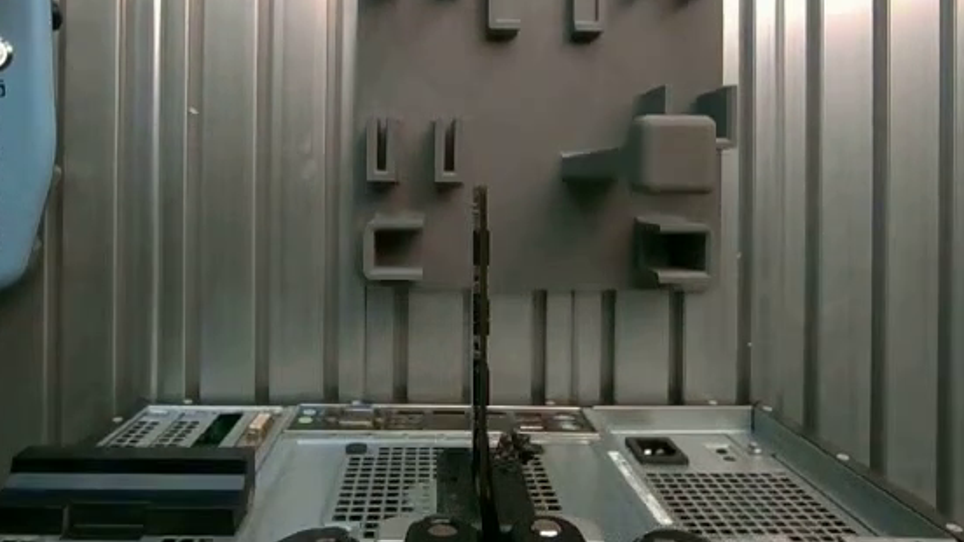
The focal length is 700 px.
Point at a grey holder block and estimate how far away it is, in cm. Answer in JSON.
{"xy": [392, 235], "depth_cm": 37.1}
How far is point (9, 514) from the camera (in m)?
0.239
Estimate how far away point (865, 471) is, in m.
0.297
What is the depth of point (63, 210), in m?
0.391
